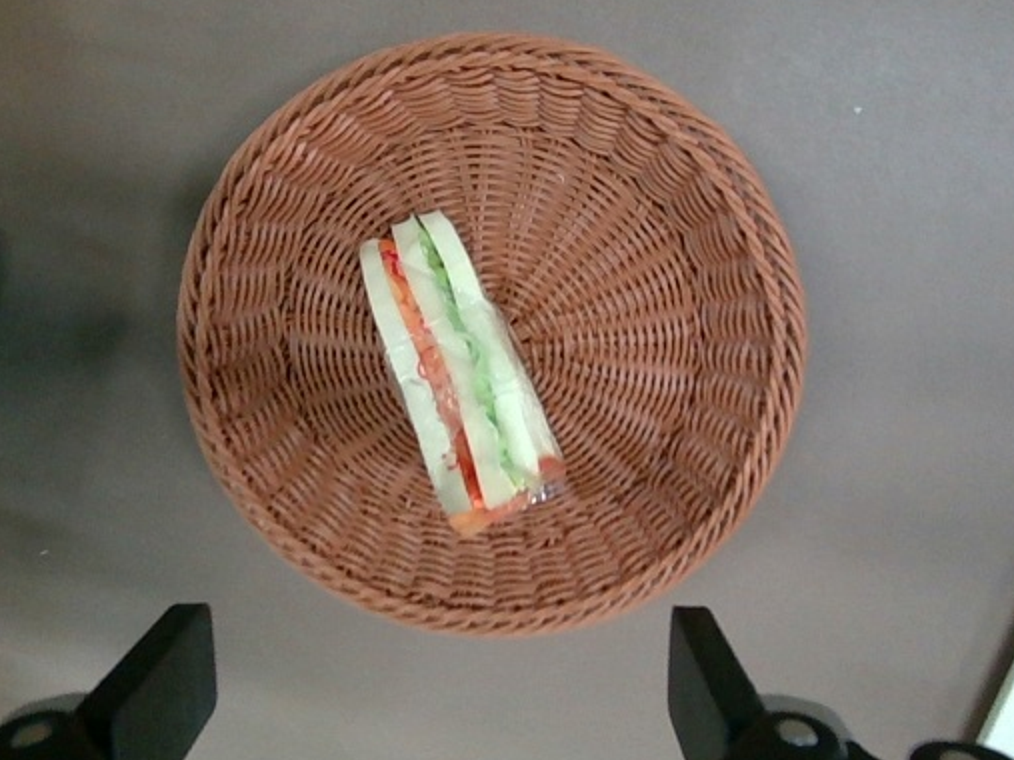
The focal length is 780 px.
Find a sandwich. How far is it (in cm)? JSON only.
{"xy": [457, 377], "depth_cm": 32.3}
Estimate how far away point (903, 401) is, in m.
0.419
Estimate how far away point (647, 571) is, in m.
0.390
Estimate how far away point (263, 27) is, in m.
0.376
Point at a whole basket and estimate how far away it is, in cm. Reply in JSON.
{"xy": [661, 279], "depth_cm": 38.7}
